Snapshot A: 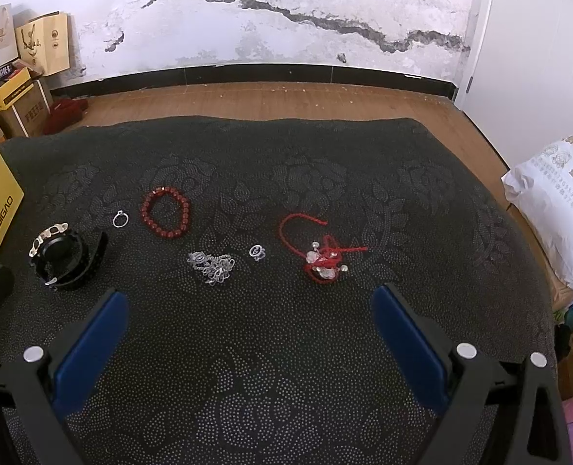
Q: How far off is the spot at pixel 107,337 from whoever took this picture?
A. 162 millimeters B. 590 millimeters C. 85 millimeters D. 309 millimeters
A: C.
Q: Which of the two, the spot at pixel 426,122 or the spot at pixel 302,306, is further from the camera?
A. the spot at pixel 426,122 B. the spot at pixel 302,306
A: A.
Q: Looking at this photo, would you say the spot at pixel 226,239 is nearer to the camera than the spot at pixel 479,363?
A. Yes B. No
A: B.
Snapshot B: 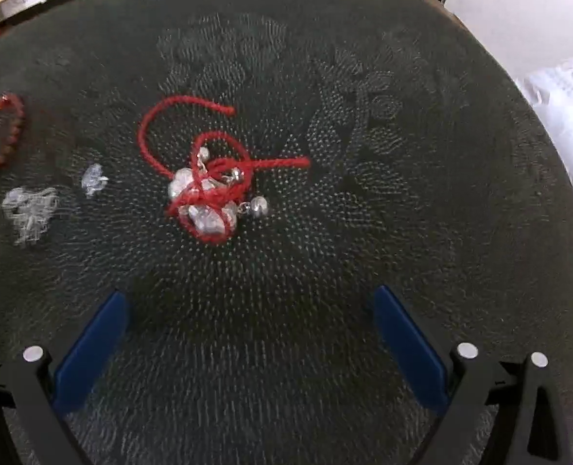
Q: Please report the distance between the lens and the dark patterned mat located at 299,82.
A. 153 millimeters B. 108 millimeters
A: A.
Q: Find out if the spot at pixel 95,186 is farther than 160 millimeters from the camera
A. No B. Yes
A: A.
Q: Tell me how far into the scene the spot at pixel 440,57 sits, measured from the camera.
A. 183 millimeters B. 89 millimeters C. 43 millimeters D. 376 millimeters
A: A.
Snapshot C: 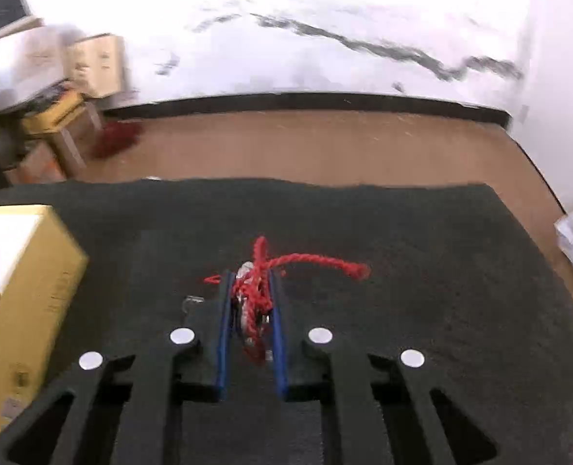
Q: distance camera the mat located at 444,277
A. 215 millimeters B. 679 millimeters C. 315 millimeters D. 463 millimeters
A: C.
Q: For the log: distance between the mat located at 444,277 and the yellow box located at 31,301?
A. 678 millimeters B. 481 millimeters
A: B.
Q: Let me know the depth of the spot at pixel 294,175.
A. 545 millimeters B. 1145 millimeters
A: B.
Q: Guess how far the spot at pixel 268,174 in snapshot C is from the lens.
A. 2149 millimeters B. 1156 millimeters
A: B.
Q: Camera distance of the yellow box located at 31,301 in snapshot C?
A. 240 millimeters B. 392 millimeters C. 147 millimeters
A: A.
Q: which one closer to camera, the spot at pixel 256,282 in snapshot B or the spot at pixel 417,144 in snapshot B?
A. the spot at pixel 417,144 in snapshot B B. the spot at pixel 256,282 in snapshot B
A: B.
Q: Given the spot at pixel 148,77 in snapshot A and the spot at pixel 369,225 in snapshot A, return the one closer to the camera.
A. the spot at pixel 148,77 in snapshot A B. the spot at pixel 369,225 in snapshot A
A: B.
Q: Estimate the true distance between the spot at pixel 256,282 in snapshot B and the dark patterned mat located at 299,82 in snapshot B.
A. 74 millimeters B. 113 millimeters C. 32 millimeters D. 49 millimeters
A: B.
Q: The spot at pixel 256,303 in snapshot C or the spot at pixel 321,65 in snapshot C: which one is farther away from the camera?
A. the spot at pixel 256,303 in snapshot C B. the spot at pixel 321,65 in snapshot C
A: B.
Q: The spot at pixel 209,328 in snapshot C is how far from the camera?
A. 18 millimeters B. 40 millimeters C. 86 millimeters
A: C.
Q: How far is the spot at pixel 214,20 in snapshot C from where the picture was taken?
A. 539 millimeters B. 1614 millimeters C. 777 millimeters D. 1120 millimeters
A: D.
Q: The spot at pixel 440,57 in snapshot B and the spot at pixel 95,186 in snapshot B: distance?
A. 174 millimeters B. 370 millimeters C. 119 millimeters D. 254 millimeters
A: D.
